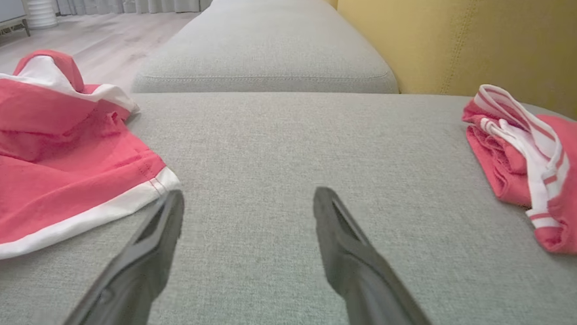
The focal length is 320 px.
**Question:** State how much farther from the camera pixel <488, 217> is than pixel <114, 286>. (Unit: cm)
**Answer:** Roughly 17.6 centimeters.

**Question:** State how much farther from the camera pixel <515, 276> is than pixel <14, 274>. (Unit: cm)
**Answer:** Roughly 3.3 centimeters.

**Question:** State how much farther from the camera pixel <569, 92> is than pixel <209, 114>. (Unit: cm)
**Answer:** Roughly 24.3 centimeters.

